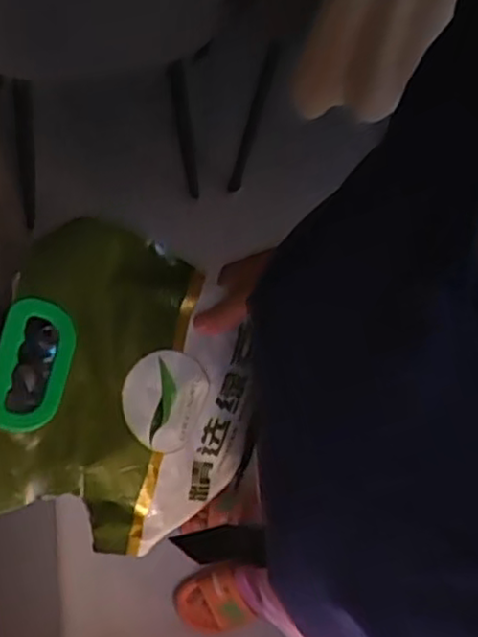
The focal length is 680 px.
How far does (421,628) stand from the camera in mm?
247

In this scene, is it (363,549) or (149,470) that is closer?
(363,549)

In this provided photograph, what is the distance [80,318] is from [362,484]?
312 millimetres

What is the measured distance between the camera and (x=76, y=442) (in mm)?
507

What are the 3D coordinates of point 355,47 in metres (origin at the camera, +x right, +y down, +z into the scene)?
(0.179, -0.420, 1.092)

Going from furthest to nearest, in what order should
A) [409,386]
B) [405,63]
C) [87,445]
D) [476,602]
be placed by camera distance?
[405,63] > [87,445] > [409,386] > [476,602]

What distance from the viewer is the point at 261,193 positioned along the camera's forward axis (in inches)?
60.27

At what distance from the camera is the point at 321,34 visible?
1.08 meters

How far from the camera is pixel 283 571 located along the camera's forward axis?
33.4 centimetres

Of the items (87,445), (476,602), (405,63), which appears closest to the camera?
(476,602)

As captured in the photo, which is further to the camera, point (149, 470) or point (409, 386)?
point (149, 470)

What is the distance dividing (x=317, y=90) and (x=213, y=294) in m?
0.72

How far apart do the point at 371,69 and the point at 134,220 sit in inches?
26.20

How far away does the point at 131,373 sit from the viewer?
532 millimetres

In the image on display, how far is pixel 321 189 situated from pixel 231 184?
0.20m

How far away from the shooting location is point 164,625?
151.5 centimetres

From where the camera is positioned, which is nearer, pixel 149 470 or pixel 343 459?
pixel 343 459

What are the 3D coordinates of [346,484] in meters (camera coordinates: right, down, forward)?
(0.043, 0.067, 0.277)

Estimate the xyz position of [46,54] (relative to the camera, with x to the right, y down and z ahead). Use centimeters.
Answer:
(-29.7, -40.7, 104.6)

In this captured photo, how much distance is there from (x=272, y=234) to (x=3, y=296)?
24.24 inches

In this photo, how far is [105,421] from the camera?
1.710 feet

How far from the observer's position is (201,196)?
1.52 metres

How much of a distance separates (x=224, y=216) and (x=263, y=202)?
0.302 ft
